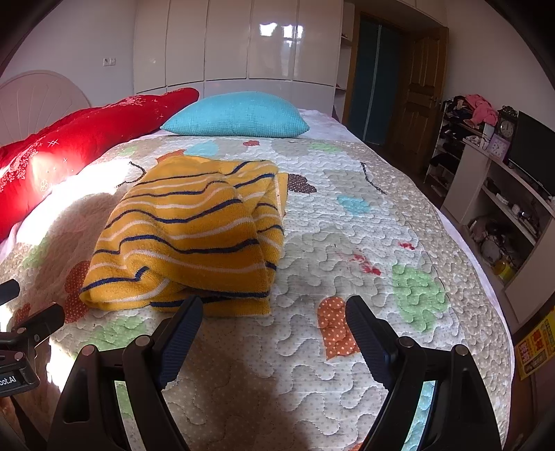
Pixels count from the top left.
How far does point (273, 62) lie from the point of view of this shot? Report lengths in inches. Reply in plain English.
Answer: From where the picture was taken, point (273, 62) is about 60.4 in away.
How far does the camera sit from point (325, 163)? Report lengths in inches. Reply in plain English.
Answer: Point (325, 163) sits 16.9 in from the camera.
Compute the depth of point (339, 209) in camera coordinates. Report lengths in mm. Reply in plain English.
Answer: Point (339, 209) has a depth from the camera of 309 mm.
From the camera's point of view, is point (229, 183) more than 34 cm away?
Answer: No.
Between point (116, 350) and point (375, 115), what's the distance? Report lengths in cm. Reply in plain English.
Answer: In the real scene, point (116, 350) and point (375, 115) are separated by 360.9 cm, point to point.
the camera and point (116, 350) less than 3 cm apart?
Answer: No.
